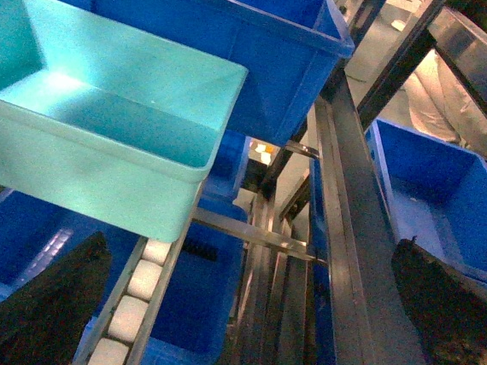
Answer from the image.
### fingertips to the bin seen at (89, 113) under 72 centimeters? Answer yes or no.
Yes

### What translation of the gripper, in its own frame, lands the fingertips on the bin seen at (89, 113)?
18.7 centimeters to the left, 9.4 centimeters down, 34.6 centimeters forward

